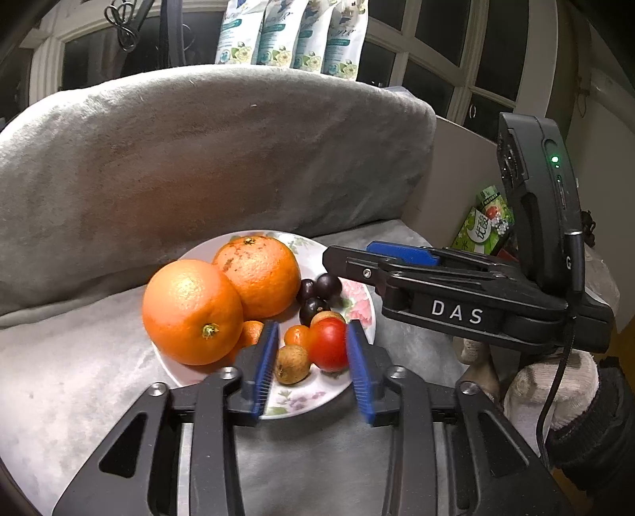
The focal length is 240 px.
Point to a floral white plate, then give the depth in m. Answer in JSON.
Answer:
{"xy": [329, 390], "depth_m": 0.140}

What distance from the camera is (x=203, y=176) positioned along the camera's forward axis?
0.179 m

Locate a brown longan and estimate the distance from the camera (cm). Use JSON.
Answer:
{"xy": [292, 364], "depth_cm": 14.4}

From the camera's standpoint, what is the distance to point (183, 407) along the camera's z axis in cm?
6.3

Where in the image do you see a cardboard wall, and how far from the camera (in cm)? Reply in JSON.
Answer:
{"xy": [453, 186], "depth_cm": 44.4}

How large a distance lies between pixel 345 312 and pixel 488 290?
136 millimetres

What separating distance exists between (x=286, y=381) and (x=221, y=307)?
0.223ft

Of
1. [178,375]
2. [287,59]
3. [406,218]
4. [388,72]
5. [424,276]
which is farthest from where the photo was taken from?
[388,72]

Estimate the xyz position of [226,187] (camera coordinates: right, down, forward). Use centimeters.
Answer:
(-7.7, -6.8, 20.0)

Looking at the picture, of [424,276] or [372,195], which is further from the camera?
[372,195]

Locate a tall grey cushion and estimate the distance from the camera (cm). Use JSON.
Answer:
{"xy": [198, 158], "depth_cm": 16.7}

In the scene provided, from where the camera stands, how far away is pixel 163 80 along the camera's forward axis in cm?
11.6

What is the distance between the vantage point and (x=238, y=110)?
162mm

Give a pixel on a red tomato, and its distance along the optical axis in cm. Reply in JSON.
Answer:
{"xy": [329, 343], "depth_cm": 13.6}

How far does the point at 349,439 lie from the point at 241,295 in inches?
5.09

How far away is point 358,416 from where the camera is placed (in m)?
0.151

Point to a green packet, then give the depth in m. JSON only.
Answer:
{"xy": [483, 226], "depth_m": 0.535}

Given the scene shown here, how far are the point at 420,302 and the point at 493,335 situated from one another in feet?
0.113

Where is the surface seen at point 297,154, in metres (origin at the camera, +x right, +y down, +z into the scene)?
(-0.015, -0.106, 0.220)

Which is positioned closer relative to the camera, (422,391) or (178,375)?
(422,391)

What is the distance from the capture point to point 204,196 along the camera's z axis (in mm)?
192

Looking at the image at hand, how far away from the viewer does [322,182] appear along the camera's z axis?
10.13 inches

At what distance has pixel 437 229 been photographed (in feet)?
1.748
